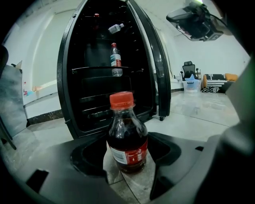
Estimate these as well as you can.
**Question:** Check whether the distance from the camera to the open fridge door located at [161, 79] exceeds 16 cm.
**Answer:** Yep

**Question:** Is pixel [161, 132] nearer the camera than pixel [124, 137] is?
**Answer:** Nope

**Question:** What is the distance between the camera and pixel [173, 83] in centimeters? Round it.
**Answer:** Approximately 136 cm

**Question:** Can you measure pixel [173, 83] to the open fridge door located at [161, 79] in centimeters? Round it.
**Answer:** Approximately 164 cm

